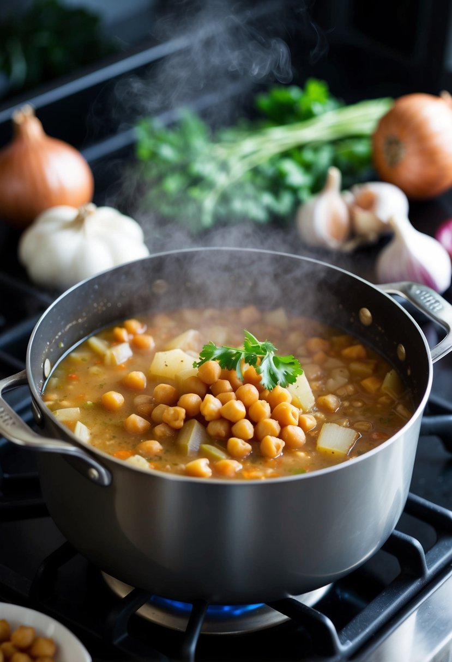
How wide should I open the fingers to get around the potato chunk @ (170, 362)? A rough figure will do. 2 cm
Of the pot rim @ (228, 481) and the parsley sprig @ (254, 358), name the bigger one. the pot rim
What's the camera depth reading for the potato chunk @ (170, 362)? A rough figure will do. 76 cm
